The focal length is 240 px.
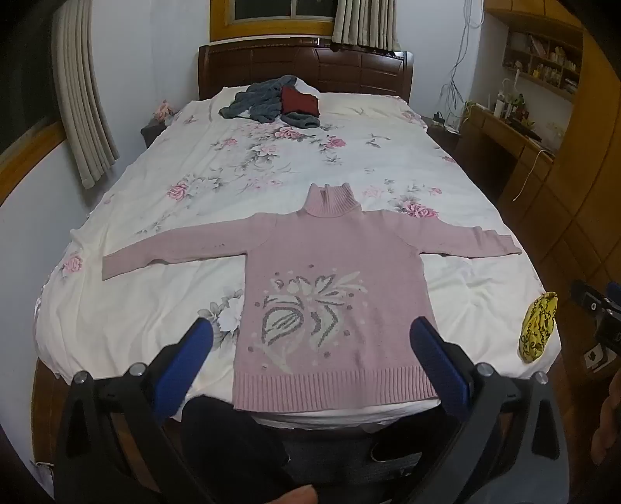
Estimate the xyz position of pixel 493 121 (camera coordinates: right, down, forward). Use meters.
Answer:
(1.647, -1.199, 1.412)

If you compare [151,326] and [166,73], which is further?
[166,73]

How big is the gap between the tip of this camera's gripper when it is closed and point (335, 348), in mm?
344

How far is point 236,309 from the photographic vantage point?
47.6cm

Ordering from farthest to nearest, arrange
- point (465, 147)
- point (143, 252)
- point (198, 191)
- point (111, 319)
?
point (465, 147)
point (198, 191)
point (143, 252)
point (111, 319)

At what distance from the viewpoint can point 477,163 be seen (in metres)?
1.77

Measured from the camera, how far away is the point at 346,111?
4.476ft

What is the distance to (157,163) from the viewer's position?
876 mm

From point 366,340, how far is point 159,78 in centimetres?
243.5

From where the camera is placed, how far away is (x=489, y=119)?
1.46m

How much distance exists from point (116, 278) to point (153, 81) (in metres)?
1.90

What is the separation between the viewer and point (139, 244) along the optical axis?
0.56 m

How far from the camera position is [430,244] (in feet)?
2.05

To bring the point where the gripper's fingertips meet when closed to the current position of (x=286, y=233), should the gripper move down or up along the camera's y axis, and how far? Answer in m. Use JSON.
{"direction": "up", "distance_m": 0.093}

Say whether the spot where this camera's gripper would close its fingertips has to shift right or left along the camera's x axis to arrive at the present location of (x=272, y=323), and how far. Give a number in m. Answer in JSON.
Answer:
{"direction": "left", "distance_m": 0.079}

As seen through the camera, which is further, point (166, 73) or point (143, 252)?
point (166, 73)

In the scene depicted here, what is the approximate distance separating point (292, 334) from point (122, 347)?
1.257 feet

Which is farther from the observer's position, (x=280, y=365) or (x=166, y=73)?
(x=166, y=73)

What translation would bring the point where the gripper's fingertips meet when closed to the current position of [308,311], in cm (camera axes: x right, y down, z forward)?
(-0.5, 8.5, 35.9)

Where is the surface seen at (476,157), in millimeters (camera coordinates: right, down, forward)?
(1609, -944, 1768)

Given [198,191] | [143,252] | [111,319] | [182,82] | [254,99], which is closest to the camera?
[111,319]

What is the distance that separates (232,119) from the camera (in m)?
1.22

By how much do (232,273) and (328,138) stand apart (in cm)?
86.8

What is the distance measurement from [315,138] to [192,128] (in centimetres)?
74.5

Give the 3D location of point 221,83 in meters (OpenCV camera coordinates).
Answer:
(-0.734, -1.398, 1.469)

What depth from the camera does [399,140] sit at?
3.727 ft

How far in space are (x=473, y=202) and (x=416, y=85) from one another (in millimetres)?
1596
